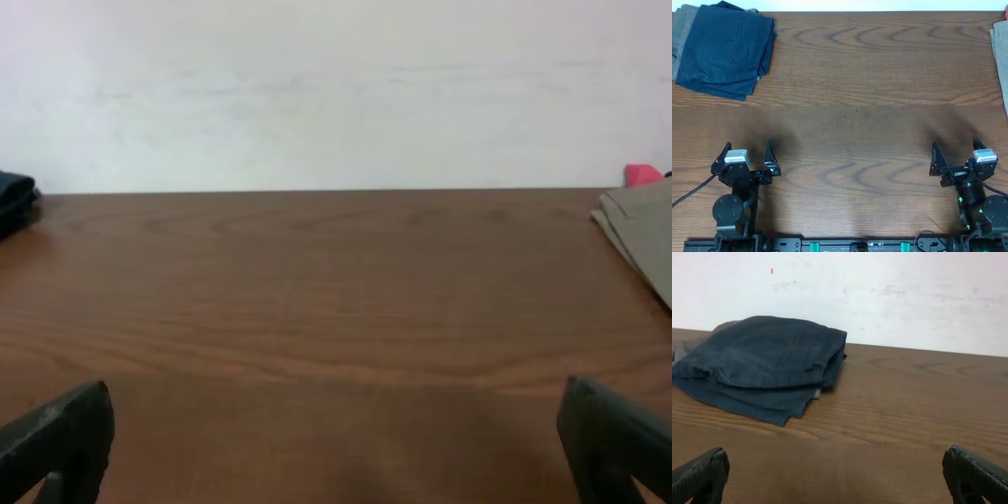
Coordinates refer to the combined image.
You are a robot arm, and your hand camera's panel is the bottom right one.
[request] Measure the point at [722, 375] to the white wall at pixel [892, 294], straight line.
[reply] 399 mm.
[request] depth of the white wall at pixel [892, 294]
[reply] 526 mm.
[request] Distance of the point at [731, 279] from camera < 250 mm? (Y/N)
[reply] N.
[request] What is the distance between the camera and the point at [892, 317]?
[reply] 554 mm.
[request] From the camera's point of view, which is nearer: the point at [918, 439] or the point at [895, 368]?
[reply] The point at [918, 439].
